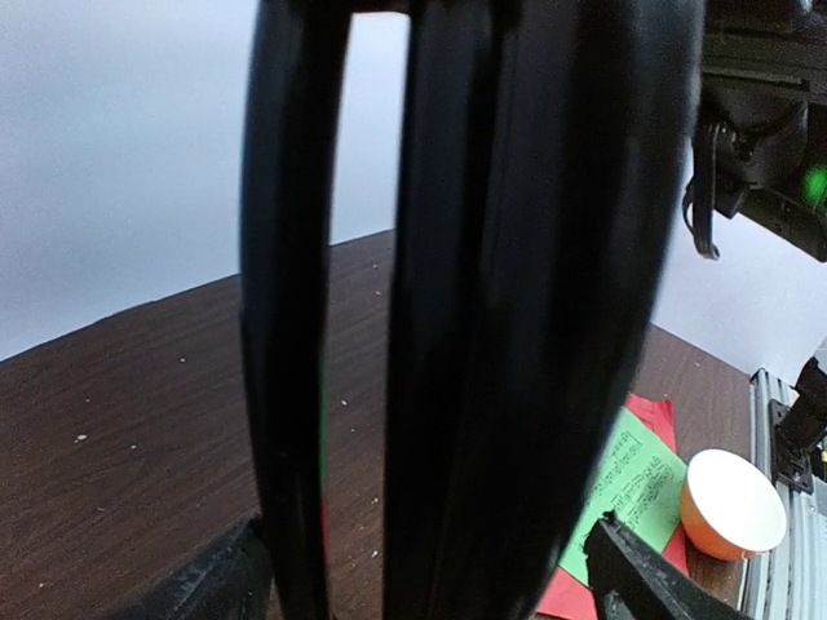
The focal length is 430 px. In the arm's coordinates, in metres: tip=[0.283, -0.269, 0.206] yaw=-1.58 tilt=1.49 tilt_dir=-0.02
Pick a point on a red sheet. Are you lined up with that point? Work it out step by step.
Red sheet: at (566, 599)
Where the gripper would land if lowered vertically: below the picture
Error right in the picture ≈ 0.131 m
Error up in the picture ≈ 0.073 m
Picture right, in the arm's axes = (cos(yaw), sin(yaw)) = (cos(-1.58), sin(-1.58)) = (-0.009, -1.000)
Picture up, in the arm's axes = (-sin(yaw), cos(yaw)) = (1.000, -0.009)
Move = error right × picture right + error up × picture up = 0.131 × (-0.009, -1.000) + 0.073 × (1.000, -0.009) = (0.072, -0.132) m
Goal = tip + move = (0.283, -0.269) + (0.072, -0.132) = (0.355, -0.401) m
Distance to move = √(0.072² + (-0.132)²) = 0.150 m
Lined up (within 0.02 m)? 0.150 ≥ 0.02, so no
